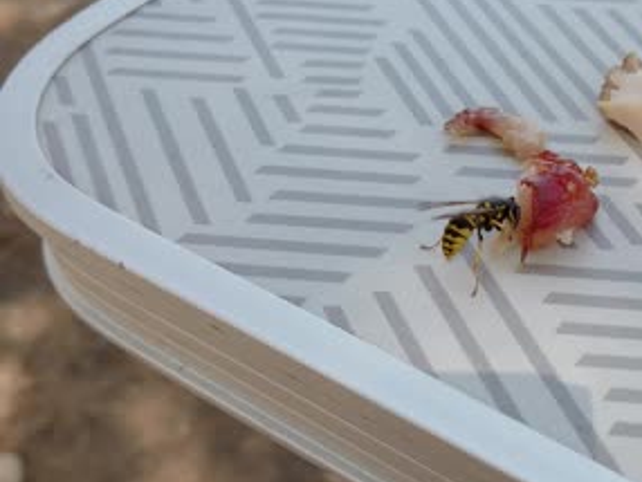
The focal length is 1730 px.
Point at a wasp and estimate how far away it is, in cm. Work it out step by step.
Pixel: (474, 225)
Edges: (423, 247), (517, 202)
Apparent size = √((517 − 423)² + (247 − 202)²) = 104 px
Actual size ≈ 1.5 cm
Depth = focal length × actual size / apparent size = 1730 × 1.5 / 104 = 25.0 cm
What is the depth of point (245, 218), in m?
0.260
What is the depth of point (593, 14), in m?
0.303
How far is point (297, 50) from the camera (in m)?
0.294
